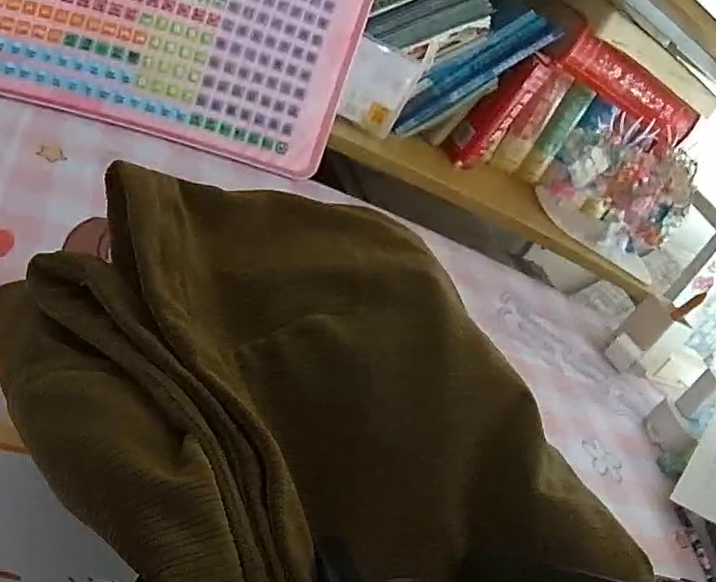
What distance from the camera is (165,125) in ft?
1.624

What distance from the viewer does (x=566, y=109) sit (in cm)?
75.9

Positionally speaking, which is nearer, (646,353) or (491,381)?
(491,381)

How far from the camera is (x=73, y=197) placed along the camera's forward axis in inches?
15.11

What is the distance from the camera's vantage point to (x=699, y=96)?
2.328 feet

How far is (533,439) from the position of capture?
17.8cm

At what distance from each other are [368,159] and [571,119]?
308 millimetres

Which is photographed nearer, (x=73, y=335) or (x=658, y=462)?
(x=73, y=335)

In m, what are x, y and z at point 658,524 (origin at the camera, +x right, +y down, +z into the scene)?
(0.236, 0.168, 0.466)

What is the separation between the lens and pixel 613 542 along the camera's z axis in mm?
160

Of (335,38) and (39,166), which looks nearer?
(39,166)

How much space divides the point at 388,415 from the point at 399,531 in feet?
0.097

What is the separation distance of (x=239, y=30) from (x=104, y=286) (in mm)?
407

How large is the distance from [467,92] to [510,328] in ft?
0.809

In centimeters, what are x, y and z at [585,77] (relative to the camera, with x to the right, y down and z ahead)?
(25.1, -23.6, 69.5)

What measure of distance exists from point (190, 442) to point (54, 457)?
0.093 feet

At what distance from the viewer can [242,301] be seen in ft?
0.603

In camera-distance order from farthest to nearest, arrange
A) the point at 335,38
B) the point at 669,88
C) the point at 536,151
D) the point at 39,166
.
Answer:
the point at 536,151, the point at 669,88, the point at 335,38, the point at 39,166

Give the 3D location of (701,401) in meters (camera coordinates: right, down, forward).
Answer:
(0.317, 0.089, 0.563)

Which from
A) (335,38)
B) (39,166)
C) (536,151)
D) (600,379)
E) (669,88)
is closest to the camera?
(39,166)

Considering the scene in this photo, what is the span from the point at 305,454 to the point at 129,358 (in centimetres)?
5.1

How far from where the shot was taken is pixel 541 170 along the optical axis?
79.3cm

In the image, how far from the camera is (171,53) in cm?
48.3
